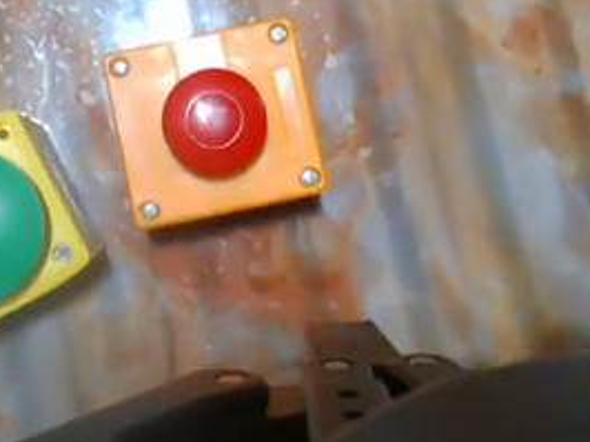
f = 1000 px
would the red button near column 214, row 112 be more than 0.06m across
No

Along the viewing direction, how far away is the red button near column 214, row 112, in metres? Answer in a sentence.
It's about 0.377m away.

